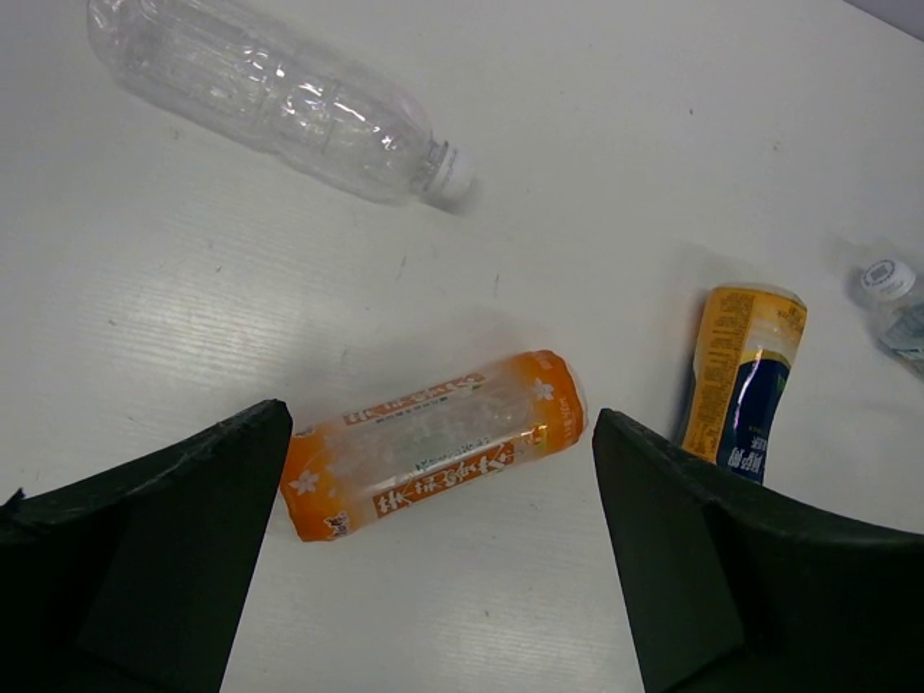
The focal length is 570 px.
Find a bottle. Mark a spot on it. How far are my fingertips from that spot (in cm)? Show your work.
Where the fingertips would meet: pixel (438, 415), depth ≈ 14.9 cm
Bottle: pixel (210, 61), depth ≈ 30.4 cm
Ahead = object depth − fingertip depth = 30.4 − 14.9 = 15.5 cm
Right of the fingertips ≈ -13.0 cm
Down from the fingertips ≈ -17.4 cm
Straight-line distance = √(ahead² + right² + down²) = √(15.5² + (-13.0)² + (-17.4)²) = 26.7 cm
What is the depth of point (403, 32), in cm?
36.1
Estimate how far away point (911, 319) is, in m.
0.446
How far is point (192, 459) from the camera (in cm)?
9.9
